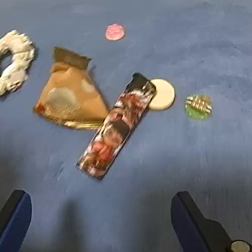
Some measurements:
[request] What's the real length of the lighter seen at x=117, y=128, longest dimension?
Options: 41 millimetres | 12 millimetres | 22 millimetres | 77 millimetres
[reply] 77 millimetres
[request] Teleop here, how wide is the lighter seen at x=117, y=128 so I can set the jaws, in millimetres?
[reply] 20 millimetres
[request] Before I do anything, I need to know how wide the snack packet seen at x=71, y=98 is.
Options: 40 millimetres | 22 millimetres | 72 millimetres
[reply] 40 millimetres
[request] What's the range from the camera to the snack packet seen at x=71, y=98?
Options: 287 millimetres | 166 millimetres
[reply] 166 millimetres
